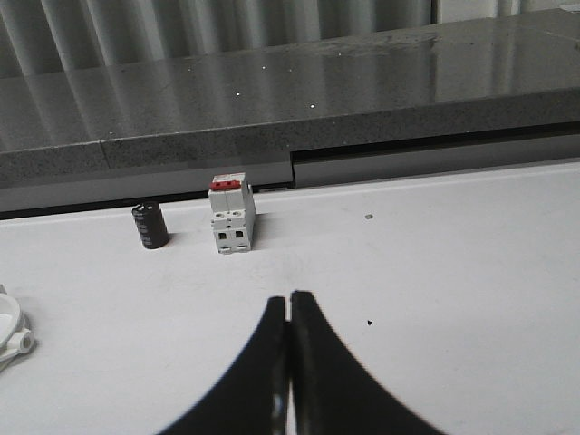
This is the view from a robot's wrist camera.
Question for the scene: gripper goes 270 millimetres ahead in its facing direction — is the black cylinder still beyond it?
Yes
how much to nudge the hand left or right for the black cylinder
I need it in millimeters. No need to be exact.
153 millimetres to the left
